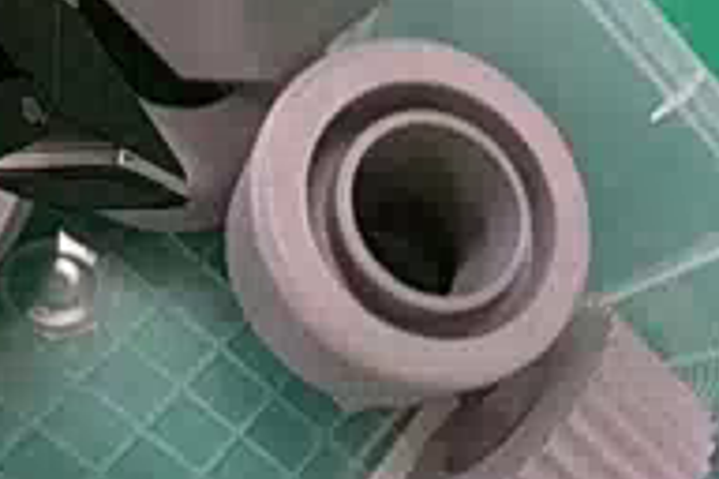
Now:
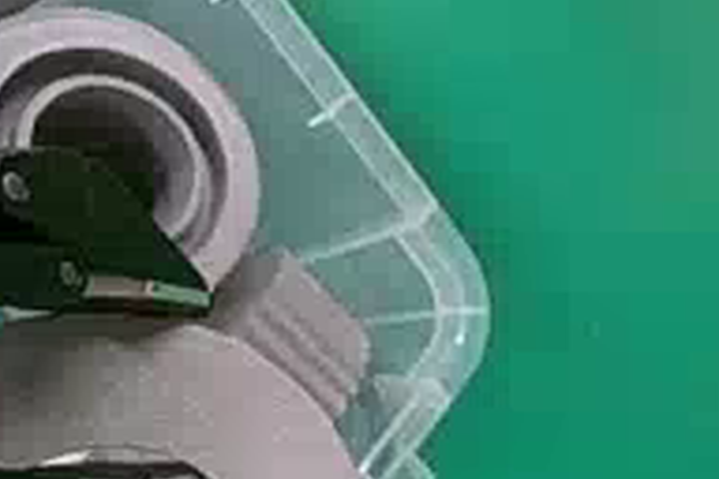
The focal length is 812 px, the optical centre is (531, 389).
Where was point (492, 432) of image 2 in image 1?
out of view
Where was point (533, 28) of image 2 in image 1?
out of view
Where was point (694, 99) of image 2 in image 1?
out of view
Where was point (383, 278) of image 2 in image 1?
out of view
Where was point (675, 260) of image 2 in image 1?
out of view
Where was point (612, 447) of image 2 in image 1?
out of view
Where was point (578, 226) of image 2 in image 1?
out of view
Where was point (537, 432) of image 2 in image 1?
out of view
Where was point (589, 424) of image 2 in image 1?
out of view
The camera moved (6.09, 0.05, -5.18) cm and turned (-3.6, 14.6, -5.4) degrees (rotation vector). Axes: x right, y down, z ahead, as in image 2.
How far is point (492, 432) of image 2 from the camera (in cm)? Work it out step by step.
In image 1: out of view, so can't triangulate
Depth by eye ≈ 50.6 cm
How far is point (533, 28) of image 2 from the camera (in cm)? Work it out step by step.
In image 1: out of view, so can't triangulate
Depth by eye ≈ 53.7 cm
